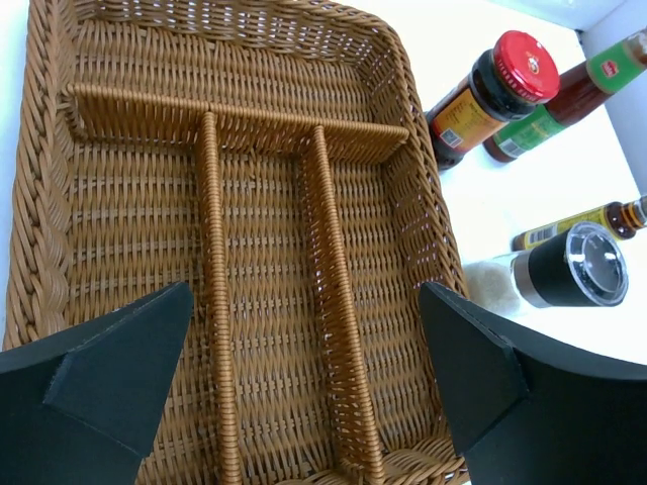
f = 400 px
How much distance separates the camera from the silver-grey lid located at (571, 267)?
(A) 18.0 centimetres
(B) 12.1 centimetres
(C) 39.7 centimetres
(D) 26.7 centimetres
D
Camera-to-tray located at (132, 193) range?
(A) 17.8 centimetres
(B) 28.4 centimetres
B
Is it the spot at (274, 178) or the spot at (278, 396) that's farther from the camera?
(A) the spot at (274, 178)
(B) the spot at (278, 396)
A
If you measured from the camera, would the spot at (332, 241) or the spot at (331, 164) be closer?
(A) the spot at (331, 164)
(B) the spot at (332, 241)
B
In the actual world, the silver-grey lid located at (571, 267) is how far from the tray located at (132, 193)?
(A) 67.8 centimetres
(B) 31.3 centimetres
B
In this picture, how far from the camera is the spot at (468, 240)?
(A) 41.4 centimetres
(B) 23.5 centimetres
A
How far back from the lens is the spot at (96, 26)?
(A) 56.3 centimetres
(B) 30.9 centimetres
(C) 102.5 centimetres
B
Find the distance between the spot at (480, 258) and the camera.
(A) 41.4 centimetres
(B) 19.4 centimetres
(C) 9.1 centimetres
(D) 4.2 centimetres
A
